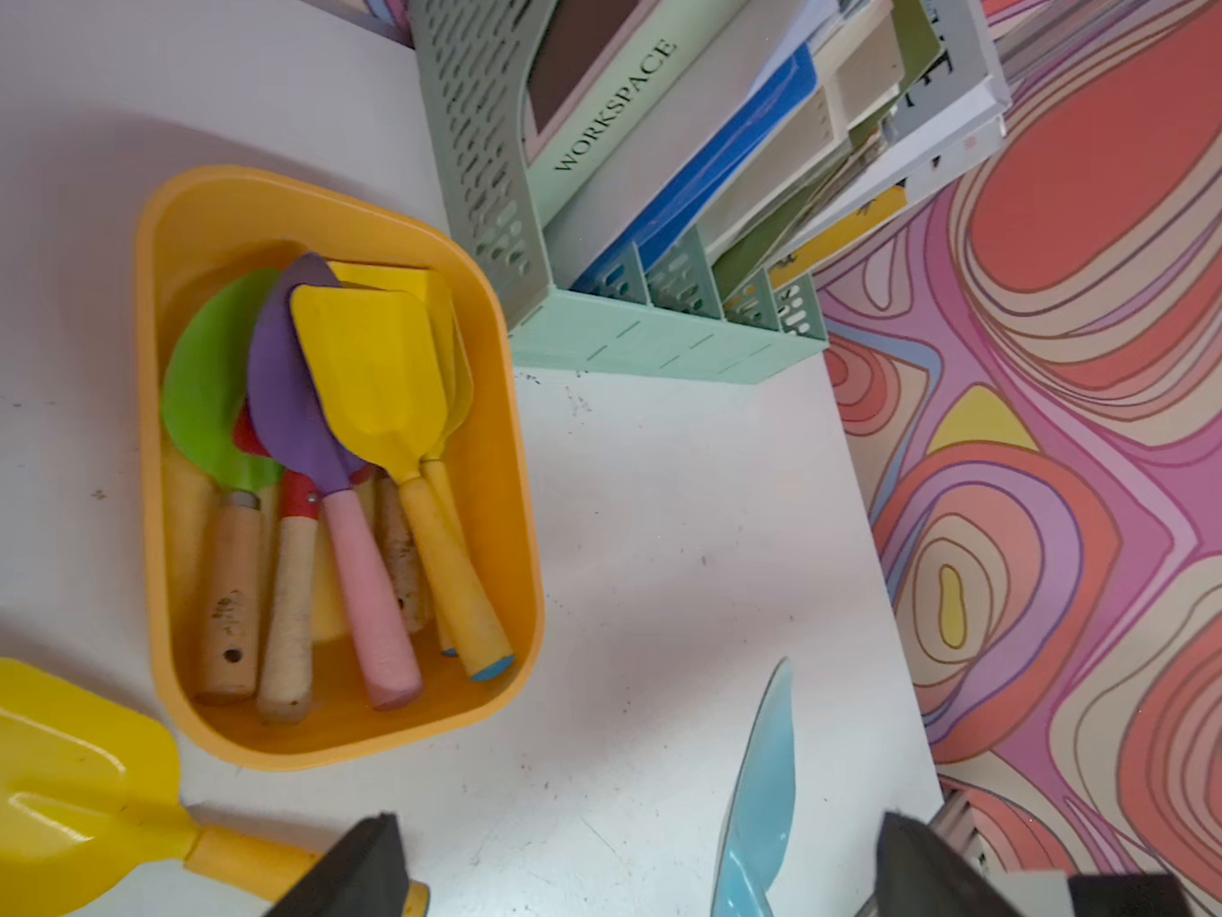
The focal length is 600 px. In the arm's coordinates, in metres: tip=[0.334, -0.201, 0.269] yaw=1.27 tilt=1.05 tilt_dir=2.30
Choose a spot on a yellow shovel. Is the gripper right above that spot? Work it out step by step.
Yellow shovel: pixel (13, 800)
Going straight down, the gripper lands at: (258, 798)
Error right in the image ≈ -0.081 m
Error up in the image ≈ 0.002 m
Image right, in the arm's axes = (cos(yaw), sin(yaw)) = (cos(1.27), sin(1.27)) = (0.296, 0.955)
Image up, in the arm's axes = (-sin(yaw), cos(yaw)) = (-0.955, 0.296)
Move = error right · image right + error up · image up = -0.081 · (0.296, 0.955) + 0.002 · (-0.955, 0.296) = (-0.026, -0.077) m
New position = tip + move = (0.334, -0.201) + (-0.026, -0.077) = (0.308, -0.278) m
Length of the move = √((-0.026)² + (-0.077)²) = 0.081 m
Lined up (within 0.02 m)? 0.081 ≥ 0.02, so no
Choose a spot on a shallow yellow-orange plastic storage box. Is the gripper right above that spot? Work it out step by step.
Shallow yellow-orange plastic storage box: pixel (228, 220)
Going straight down, the gripper lands at: (258, 798)
Error right in the image ≈ -0.069 m
Error up in the image ≈ 0.233 m
Image right, in the arm's axes = (cos(yaw), sin(yaw)) = (cos(1.27), sin(1.27)) = (0.296, 0.955)
Image up, in the arm's axes = (-sin(yaw), cos(yaw)) = (-0.955, 0.296)
Move = error right · image right + error up · image up = -0.069 · (0.296, 0.955) + 0.233 · (-0.955, 0.296) = (-0.243, 0.003) m
New position = tip + move = (0.334, -0.201) + (-0.243, 0.003) = (0.091, -0.198) m
Length of the move = √((-0.243)² + 0.003²) = 0.243 m
Lined up (within 0.02 m)? 0.243 ≥ 0.02, so no
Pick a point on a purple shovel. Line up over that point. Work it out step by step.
Purple shovel: pixel (287, 418)
Going straight down, the gripper lands at: (258, 798)
Error right in the image ≈ -0.027 m (as if seen from straight overhead; perspective puts the point's pixel right of the landing spot)
Error up in the image ≈ 0.156 m
Image right, in the arm's axes = (cos(yaw), sin(yaw)) = (cos(1.27), sin(1.27)) = (0.296, 0.955)
Image up, in the arm's axes = (-sin(yaw), cos(yaw)) = (-0.955, 0.296)
Move = error right · image right + error up · image up = -0.027 · (0.296, 0.955) + 0.156 · (-0.955, 0.296) = (-0.157, 0.020) m
New position = tip + move = (0.334, -0.201) + (-0.157, 0.020) = (0.177, -0.181) m
Length of the move = √((-0.157)² + 0.020²) = 0.158 m
Already lined up (within 0.02 m)? 0.158 ≥ 0.02, so no
